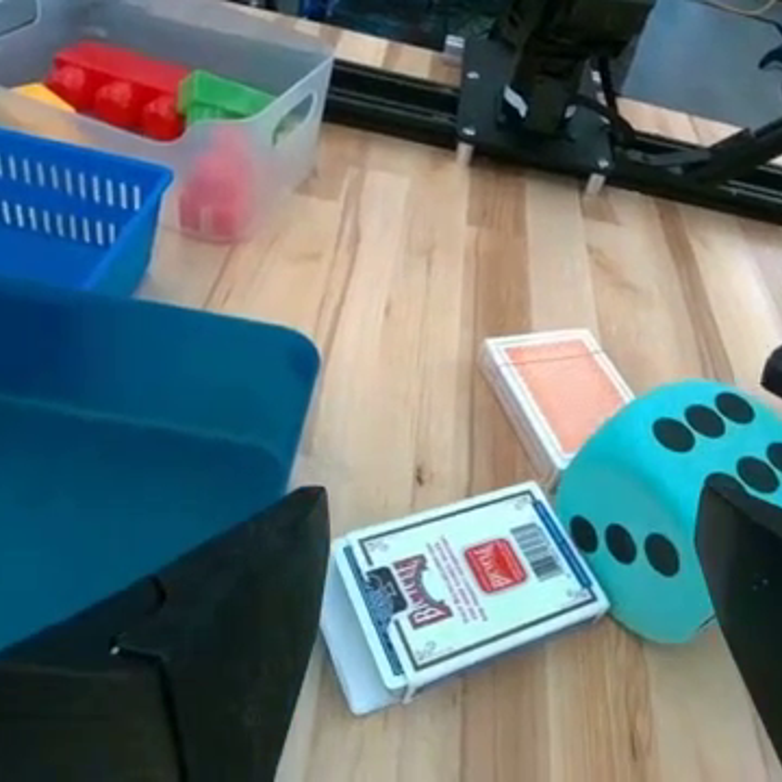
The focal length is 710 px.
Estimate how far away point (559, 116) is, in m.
0.539
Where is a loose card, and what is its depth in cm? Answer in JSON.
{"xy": [555, 392], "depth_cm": 36.7}
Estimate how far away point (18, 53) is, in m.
0.433
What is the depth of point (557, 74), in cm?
51.9
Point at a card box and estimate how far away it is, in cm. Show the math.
Pixel: (470, 583)
Endpoints: (417, 514), (481, 659)
Span in pixels = √((481 - 417)² + (659 - 514)²) = 158 px
Real span ≈ 6.4 cm
Depth = focal length · real span / span in pixels = 710 · 6.4 / 158 = 28.8 cm
